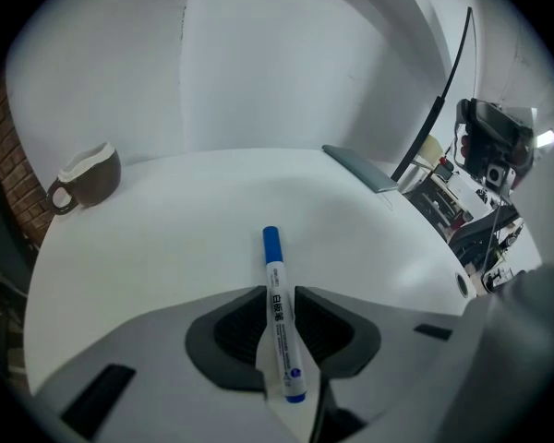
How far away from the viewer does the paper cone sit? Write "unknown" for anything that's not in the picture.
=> unknown
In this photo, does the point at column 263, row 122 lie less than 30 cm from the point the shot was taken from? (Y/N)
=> N
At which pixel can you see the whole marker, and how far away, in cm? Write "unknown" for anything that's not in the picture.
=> column 271, row 256, 12.5 cm
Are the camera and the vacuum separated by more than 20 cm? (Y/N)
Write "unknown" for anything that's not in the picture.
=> unknown
